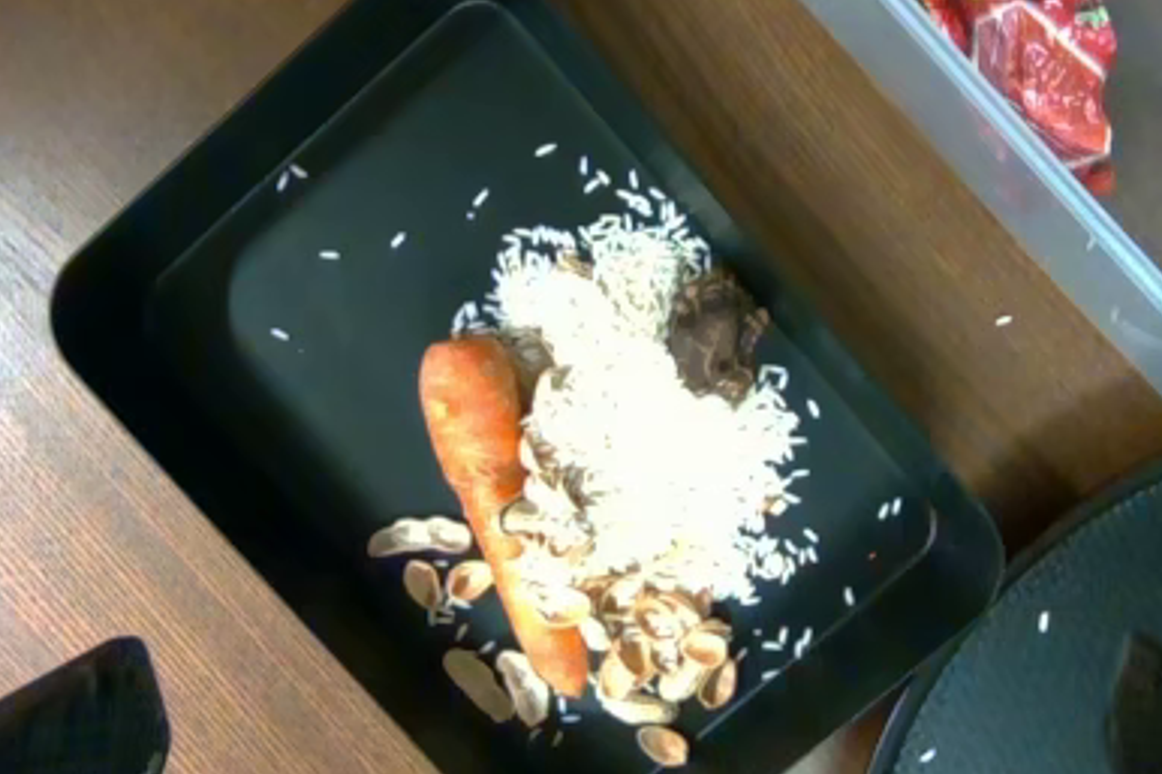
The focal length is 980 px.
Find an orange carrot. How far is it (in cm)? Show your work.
Pixel: (471, 396)
Endpoints: (456, 341), (542, 680)
Size in the image = sqrt((542 - 456)**2 + (680 - 341)**2) = 350 px
Physical size ~ 12.1 cm
Distance from the camera = focal length * physical size / size in the image = 980 * 12.1 / 350 = 33.9 cm
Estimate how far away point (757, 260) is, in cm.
32.5
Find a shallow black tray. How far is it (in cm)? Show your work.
Pixel: (242, 341)
Endpoints: (239, 105), (811, 741)
Size in the image = sqrt((811 - 239)**2 + (741 - 105)**2) = 855 px
Physical size ~ 28.0 cm
Distance from the camera = focal length * physical size / size in the image = 980 * 28.0 / 855 = 32.1 cm
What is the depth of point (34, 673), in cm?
34.8
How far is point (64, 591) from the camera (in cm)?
34.5
